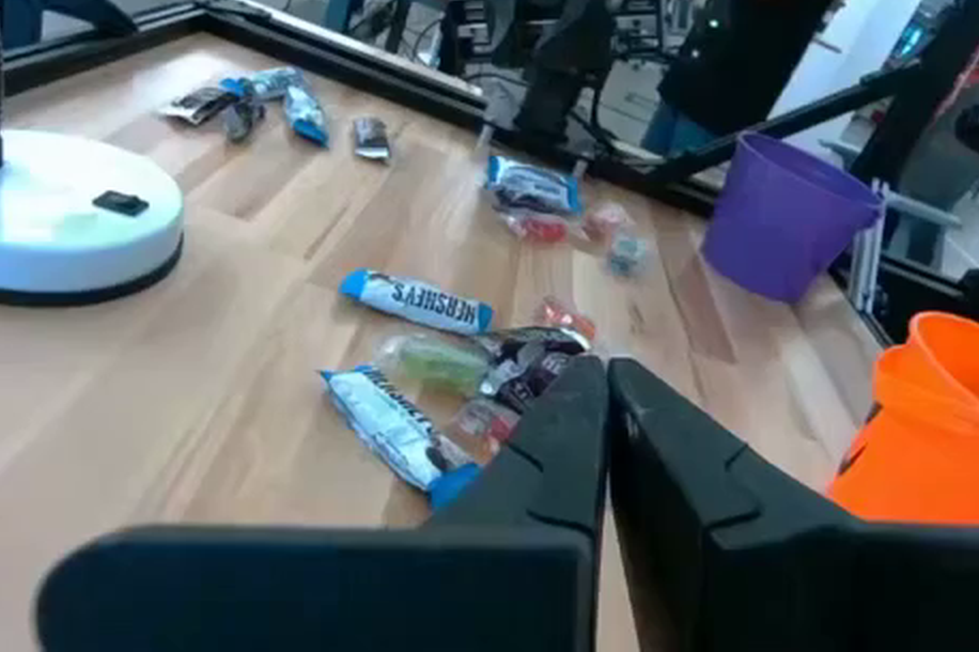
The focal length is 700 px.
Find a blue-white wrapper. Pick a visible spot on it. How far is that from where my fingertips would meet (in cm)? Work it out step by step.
Where the fingertips would meet: pixel (612, 395), depth: about 11.0 cm
Blue-white wrapper: pixel (407, 298), depth: about 41.4 cm
Forward = object depth - fingertip depth = 41.4 - 11.0 = 30.4 cm
Right of the fingertips: about -9.4 cm
Down from the fingertips: about -0.5 cm
Straight-line distance = sqrt(forward^2 + right^2 + down^2) = sqrt(30.4^2 + (-9.4)^2 + (-0.5)^2) = 31.8 cm
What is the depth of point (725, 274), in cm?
66.7
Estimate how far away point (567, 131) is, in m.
0.77
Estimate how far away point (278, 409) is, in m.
0.32
